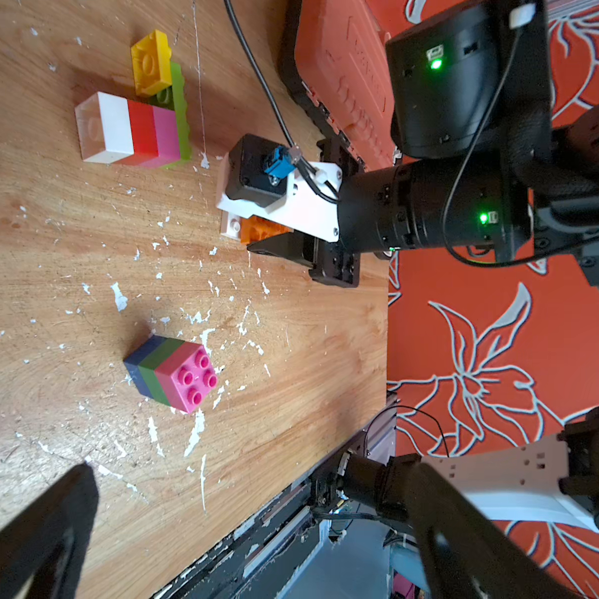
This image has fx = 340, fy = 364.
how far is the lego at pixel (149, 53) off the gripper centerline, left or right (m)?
0.072m left
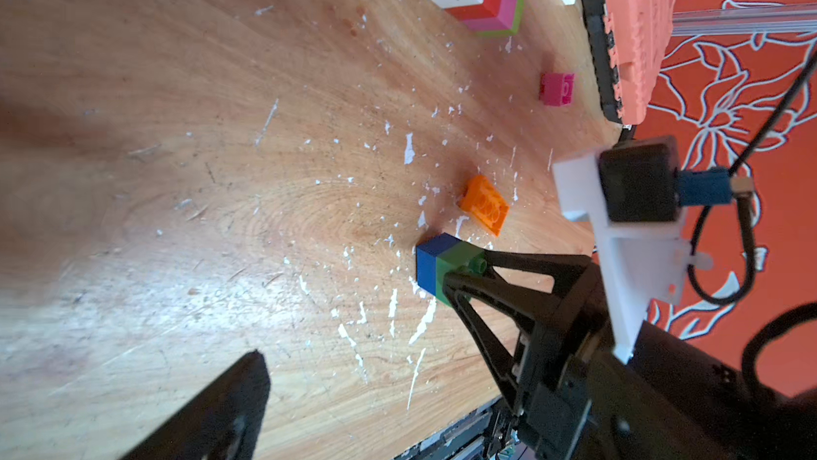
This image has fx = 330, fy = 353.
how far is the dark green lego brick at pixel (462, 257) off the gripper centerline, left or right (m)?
0.026m right
